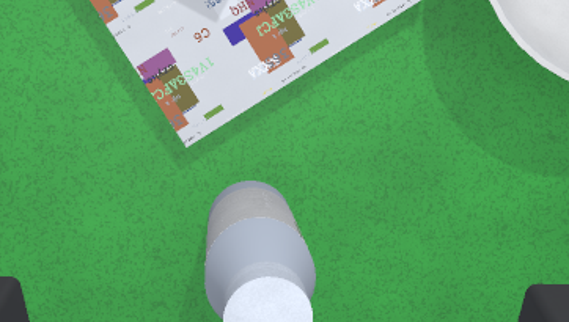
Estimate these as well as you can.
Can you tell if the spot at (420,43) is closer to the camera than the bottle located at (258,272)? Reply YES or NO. NO
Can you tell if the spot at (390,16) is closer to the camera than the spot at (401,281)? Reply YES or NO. YES
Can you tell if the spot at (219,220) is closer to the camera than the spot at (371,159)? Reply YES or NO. YES
